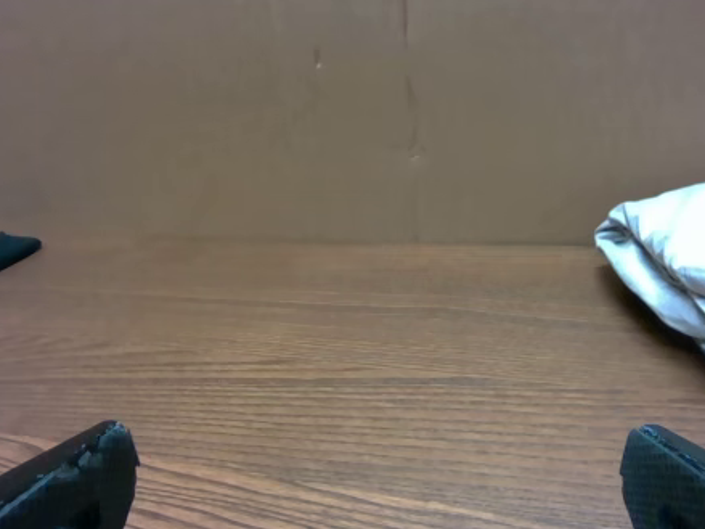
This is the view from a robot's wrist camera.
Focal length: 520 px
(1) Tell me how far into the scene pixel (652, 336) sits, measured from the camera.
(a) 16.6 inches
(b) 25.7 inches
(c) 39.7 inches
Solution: (a) 16.6 inches
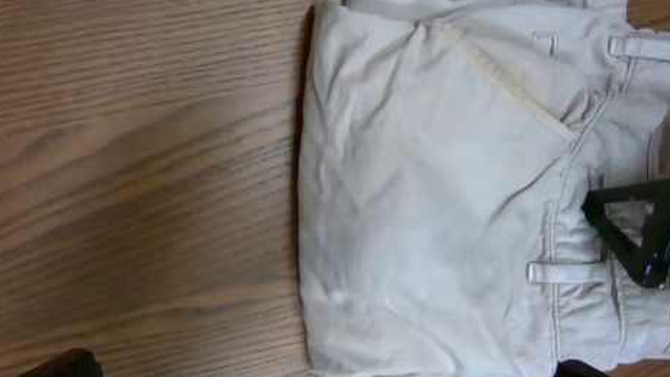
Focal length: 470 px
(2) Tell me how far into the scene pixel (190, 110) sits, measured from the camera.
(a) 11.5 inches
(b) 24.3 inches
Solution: (a) 11.5 inches
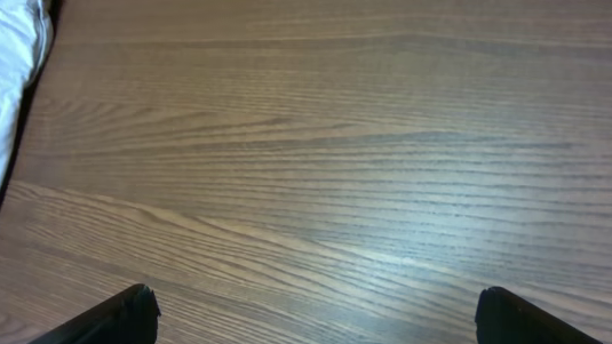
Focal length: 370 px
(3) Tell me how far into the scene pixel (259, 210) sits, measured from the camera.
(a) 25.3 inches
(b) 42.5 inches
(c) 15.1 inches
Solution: (c) 15.1 inches
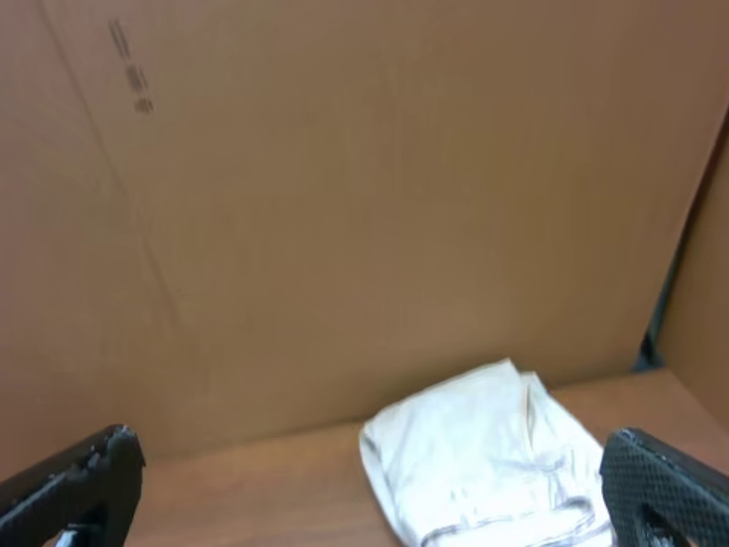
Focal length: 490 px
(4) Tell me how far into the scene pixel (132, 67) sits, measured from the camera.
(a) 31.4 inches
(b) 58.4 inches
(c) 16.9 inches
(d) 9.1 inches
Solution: (c) 16.9 inches
